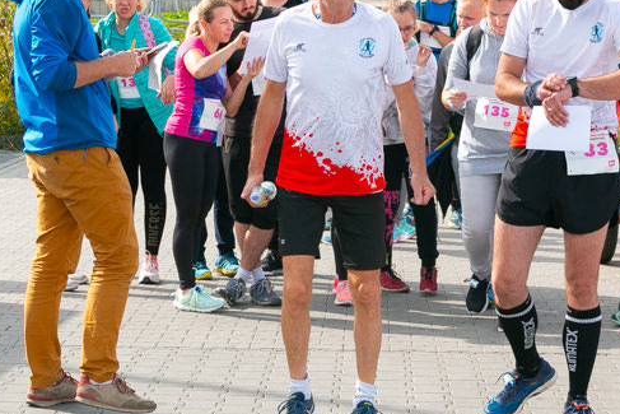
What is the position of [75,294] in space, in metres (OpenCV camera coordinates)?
(-1.54, 0.58, 8.54)

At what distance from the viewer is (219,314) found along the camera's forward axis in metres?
8.07

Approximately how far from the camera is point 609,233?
9.38 m

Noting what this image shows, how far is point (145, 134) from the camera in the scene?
8566 millimetres

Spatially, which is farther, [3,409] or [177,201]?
[177,201]

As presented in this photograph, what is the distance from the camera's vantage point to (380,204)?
18.6ft

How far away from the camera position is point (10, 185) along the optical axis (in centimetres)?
1388

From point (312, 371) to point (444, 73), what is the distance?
2.36 m

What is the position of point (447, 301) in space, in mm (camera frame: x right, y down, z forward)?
(904, 619, 8426)

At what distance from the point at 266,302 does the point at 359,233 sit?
2801mm

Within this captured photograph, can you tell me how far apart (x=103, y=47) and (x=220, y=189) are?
124 centimetres

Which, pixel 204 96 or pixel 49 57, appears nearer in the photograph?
pixel 49 57

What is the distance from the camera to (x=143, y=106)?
27.9 feet

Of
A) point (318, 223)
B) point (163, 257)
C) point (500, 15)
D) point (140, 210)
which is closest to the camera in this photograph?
point (318, 223)

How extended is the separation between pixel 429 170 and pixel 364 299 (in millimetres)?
3190

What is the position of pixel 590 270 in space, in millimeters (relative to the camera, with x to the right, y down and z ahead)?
(1199, 273, 5459)

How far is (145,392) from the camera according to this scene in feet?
20.8

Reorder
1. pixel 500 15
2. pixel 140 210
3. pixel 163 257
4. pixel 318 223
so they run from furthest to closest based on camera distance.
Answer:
1. pixel 140 210
2. pixel 163 257
3. pixel 500 15
4. pixel 318 223

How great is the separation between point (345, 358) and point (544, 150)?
6.79ft

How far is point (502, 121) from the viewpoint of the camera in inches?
294

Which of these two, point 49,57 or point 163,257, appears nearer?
point 49,57

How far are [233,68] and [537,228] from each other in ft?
10.7

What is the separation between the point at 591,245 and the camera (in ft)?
17.7
